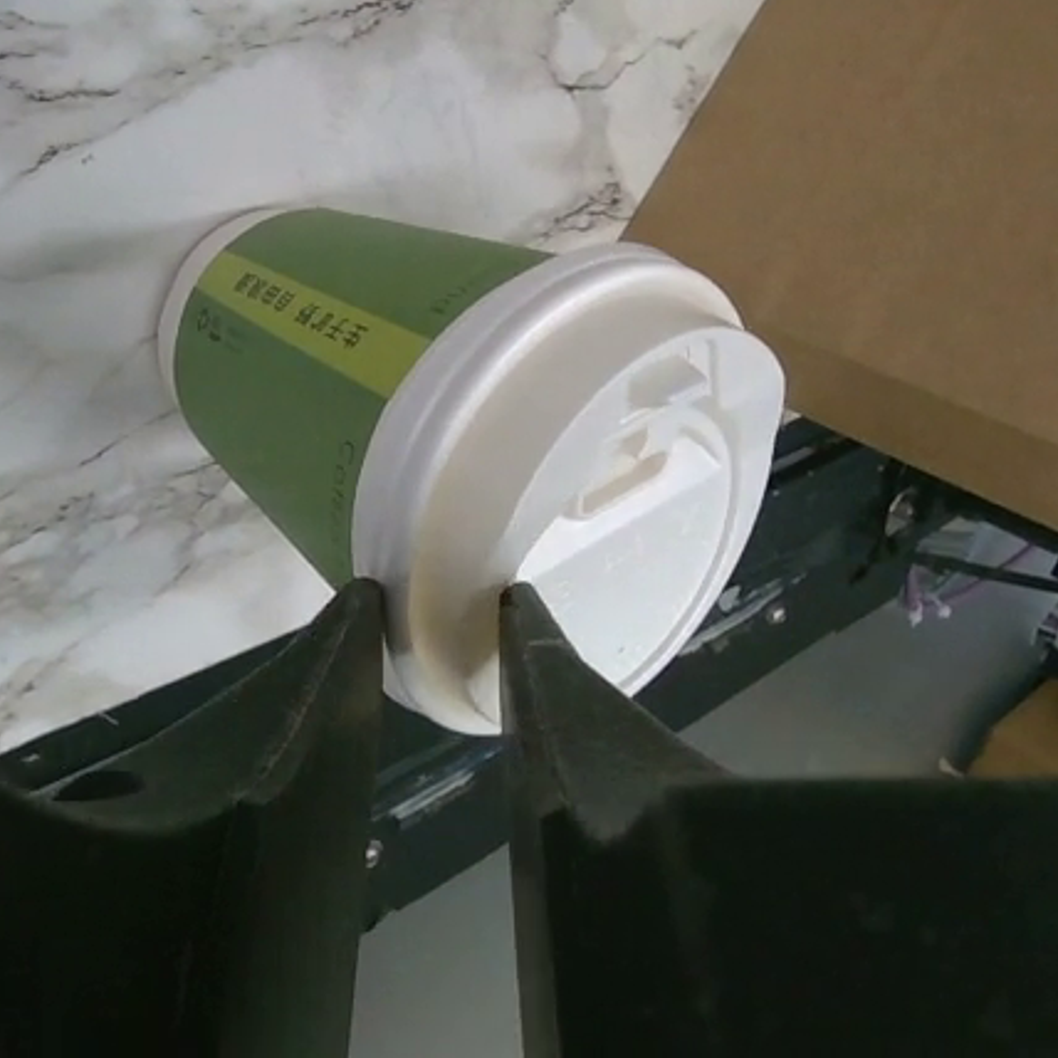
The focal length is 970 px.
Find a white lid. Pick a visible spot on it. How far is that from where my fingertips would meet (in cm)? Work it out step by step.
Where the fingertips would meet: at (439, 598), depth ≈ 14.9 cm
White lid: at (577, 441), depth ≈ 13.6 cm
Forward = object depth - fingertip depth = 13.6 - 14.9 = -1.3 cm
Right of the fingertips ≈ 2.0 cm
Down from the fingertips ≈ -2.4 cm
Total distance = sqrt(forward^2 + right^2 + down^2) = sqrt((-1.3)^2 + 2.0^2 + (-2.4)^2) = 3.4 cm
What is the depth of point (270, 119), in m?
0.22
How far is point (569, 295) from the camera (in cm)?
14.1
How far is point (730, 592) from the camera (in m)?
0.45
